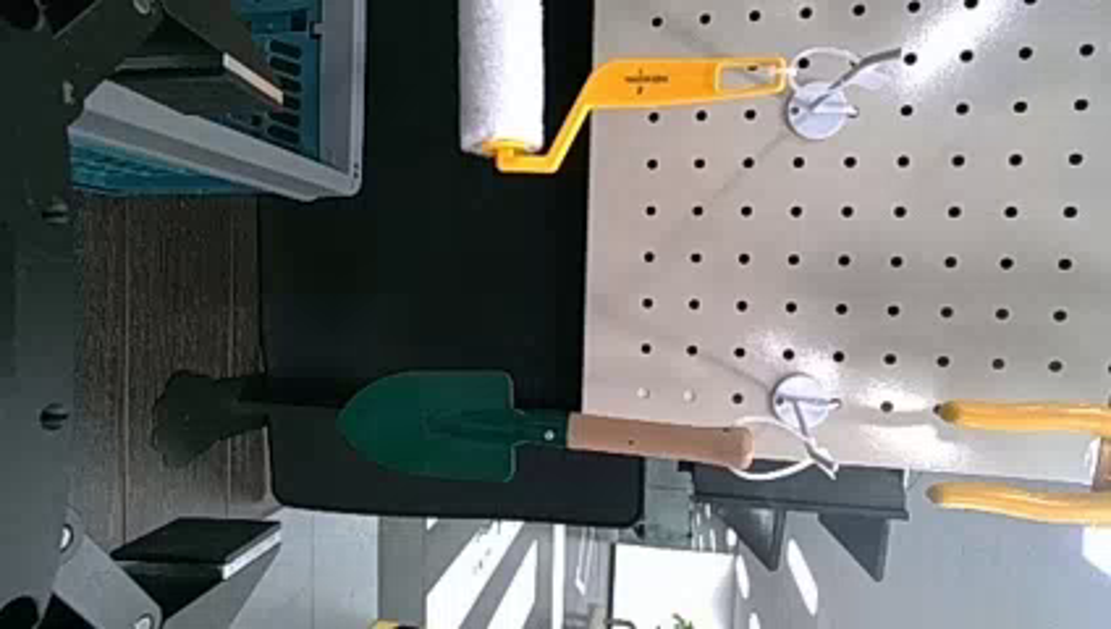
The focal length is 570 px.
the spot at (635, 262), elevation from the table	0.026m
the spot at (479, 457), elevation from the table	0.114m
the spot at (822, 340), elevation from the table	0.030m
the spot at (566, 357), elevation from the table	0.000m
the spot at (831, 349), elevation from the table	0.031m
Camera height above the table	0.386m
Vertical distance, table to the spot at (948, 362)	0.030m
